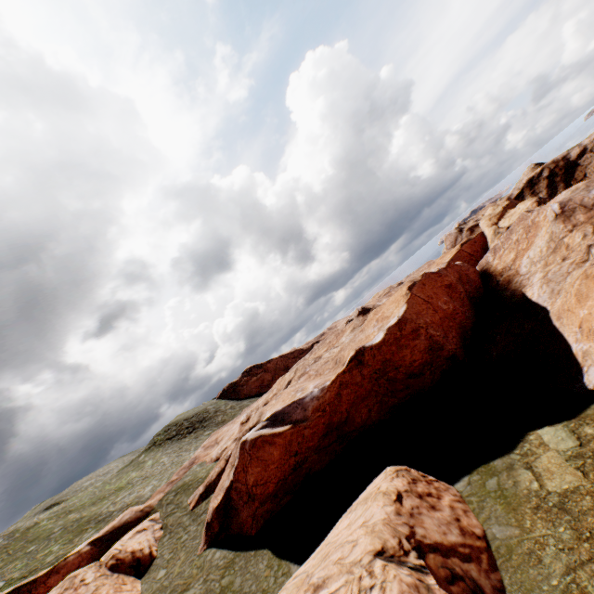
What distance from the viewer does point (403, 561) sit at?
10.2 m

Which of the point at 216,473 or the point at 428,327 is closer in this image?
the point at 428,327

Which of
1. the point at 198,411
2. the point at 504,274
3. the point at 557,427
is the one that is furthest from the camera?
the point at 198,411

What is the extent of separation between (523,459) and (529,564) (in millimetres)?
5450

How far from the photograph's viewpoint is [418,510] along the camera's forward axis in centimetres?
1304

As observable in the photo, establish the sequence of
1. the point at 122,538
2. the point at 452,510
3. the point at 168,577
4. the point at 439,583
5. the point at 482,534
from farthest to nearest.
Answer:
the point at 122,538, the point at 168,577, the point at 452,510, the point at 482,534, the point at 439,583

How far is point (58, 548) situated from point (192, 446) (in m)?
18.5

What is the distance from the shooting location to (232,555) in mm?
18812

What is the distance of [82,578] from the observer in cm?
2023

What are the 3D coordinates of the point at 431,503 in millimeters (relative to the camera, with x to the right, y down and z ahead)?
(6195, 9539, 13719)

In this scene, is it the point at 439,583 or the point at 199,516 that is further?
the point at 199,516

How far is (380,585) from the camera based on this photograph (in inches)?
357

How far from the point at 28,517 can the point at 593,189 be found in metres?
111

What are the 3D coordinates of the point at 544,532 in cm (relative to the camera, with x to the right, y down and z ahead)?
(943, 897, 1133)

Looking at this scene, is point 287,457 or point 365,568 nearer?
point 365,568

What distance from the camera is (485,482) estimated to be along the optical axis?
48.4 feet

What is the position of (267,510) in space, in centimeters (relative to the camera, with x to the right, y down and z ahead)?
(-202, 1474, 2055)

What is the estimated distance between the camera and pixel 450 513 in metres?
13.2

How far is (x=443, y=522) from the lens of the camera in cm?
1255

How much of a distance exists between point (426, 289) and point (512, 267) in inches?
576

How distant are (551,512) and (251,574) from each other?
50.1 ft

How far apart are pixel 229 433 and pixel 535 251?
4251 centimetres

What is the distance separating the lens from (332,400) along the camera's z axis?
22719 mm
